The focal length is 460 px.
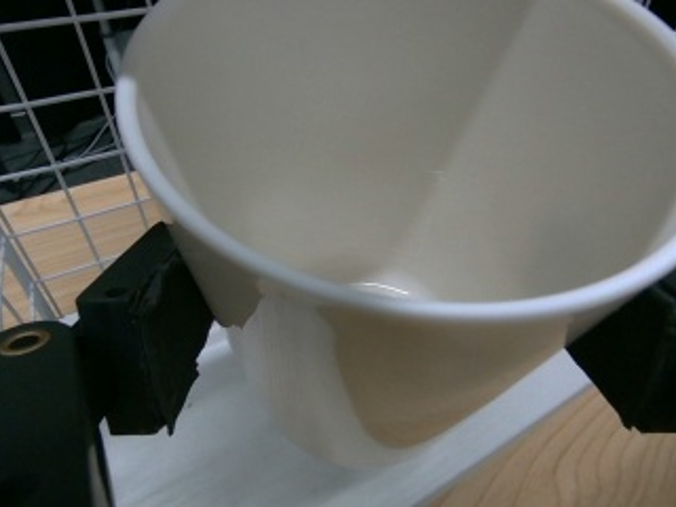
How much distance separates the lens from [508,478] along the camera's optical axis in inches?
6.76

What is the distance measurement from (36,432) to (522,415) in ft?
0.560

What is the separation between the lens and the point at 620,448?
180 millimetres

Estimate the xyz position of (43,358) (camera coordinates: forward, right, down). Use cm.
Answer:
(6.4, -4.1, 1.4)

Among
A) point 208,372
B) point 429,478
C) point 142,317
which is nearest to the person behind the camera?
point 142,317

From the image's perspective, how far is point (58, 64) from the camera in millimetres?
1747

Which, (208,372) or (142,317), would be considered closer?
(142,317)

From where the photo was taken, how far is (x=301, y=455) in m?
0.166

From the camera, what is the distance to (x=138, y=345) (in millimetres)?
71

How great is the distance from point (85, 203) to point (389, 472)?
26.5cm

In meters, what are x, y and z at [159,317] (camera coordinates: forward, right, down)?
(0.075, -0.029, 0.010)

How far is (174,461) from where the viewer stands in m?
0.164

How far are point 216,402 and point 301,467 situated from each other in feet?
0.141

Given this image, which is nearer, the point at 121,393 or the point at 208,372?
the point at 121,393

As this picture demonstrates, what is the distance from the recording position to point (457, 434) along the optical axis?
173 mm

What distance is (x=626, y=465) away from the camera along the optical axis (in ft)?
0.574

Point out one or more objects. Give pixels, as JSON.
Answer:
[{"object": "white paper cup", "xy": [406, 212]}]

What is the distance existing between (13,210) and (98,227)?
70mm
